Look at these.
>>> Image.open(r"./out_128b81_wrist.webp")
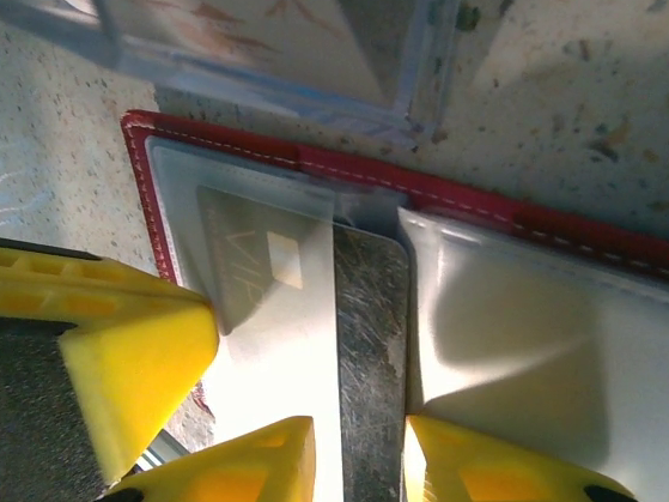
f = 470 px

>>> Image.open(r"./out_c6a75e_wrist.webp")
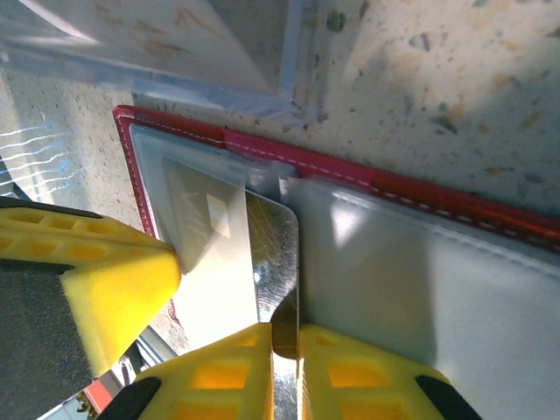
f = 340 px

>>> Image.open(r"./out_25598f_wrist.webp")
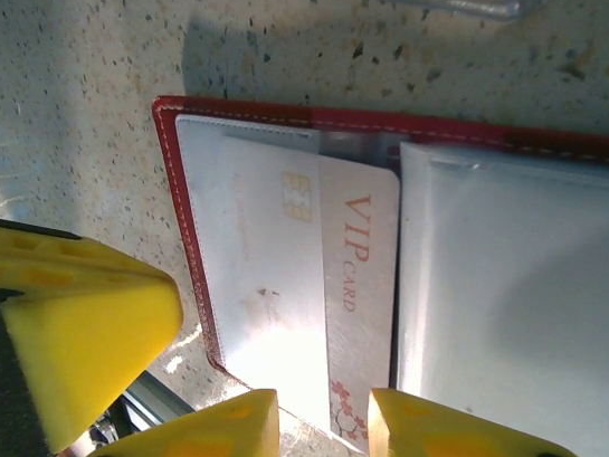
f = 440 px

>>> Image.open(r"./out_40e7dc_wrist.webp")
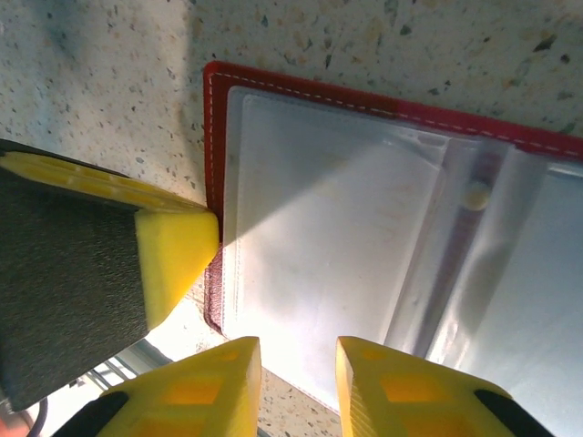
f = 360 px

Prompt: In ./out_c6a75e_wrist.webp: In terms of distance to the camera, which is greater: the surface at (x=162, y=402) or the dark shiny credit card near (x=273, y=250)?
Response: dark shiny credit card near (x=273, y=250)

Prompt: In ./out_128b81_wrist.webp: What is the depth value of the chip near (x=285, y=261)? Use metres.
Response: 0.093

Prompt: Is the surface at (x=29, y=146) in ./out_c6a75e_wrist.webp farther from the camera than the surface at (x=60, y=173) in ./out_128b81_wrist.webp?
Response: Yes

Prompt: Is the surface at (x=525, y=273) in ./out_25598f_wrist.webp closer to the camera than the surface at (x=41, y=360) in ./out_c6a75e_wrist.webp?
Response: Yes

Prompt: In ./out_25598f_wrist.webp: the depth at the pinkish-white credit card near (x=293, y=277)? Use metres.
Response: 0.114

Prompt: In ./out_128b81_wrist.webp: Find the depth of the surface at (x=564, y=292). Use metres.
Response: 0.060

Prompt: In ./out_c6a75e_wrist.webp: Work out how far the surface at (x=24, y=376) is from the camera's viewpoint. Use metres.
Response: 0.090

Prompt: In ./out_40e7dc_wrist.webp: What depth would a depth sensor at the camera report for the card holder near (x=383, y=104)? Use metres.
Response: 0.082

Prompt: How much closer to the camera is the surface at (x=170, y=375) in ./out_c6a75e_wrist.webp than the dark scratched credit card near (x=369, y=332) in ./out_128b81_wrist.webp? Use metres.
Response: 0.022

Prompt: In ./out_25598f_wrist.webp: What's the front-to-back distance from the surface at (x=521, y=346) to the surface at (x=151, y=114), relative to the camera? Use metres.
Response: 0.072

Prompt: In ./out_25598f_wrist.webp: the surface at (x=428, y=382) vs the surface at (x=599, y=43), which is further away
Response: surface at (x=428, y=382)

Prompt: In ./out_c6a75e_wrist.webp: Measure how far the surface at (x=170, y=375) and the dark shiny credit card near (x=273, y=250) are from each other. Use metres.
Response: 0.034

